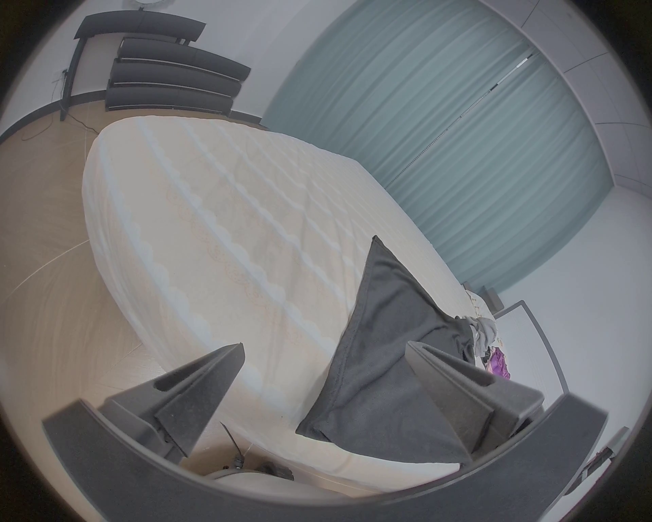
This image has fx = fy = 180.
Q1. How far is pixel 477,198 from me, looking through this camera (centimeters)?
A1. 121.7

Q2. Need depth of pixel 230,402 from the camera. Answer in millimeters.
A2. 105

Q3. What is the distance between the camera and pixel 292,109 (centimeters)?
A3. 152.6

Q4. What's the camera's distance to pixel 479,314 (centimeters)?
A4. 105.4

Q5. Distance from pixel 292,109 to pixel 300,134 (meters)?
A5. 0.310

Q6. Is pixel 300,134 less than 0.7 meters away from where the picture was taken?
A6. nope

